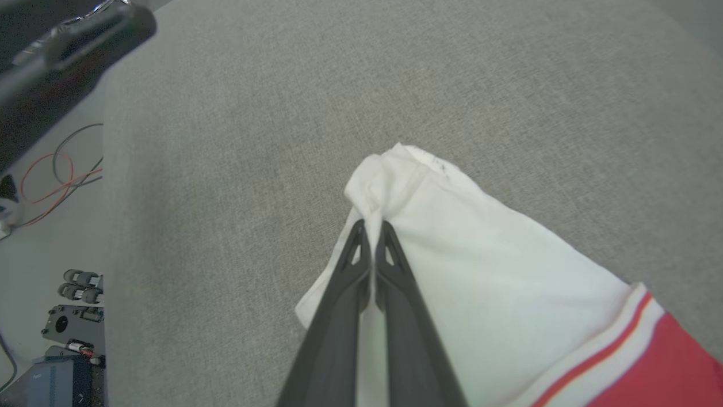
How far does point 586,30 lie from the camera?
0.187 meters

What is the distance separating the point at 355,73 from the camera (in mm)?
204

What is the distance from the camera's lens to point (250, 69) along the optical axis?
231mm

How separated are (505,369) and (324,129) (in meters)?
0.167

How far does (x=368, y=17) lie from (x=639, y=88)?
19.2 centimetres

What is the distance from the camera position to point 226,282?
17.2 cm

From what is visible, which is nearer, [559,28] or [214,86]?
[559,28]

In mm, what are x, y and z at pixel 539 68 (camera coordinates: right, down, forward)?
(116, -87, 179)

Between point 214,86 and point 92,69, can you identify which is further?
point 214,86

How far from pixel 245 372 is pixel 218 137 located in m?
0.161

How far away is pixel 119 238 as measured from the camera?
0.215 metres

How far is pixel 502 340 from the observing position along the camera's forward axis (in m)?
0.126

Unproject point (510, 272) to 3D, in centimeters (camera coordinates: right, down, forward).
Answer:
(7.0, 3.2, 13.2)

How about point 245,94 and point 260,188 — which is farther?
point 245,94

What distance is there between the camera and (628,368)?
11.4cm

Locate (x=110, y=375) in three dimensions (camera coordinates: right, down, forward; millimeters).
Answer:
(-163, 112, 175)

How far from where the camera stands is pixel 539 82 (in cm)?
17.5

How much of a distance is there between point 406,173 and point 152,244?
18.7cm

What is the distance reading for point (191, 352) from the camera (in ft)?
0.540

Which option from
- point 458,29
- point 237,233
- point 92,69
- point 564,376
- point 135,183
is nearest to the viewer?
point 92,69

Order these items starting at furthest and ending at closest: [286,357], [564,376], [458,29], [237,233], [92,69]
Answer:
[458,29] > [237,233] > [286,357] > [564,376] > [92,69]

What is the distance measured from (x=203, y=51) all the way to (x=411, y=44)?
0.631 ft

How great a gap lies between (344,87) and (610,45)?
0.181m
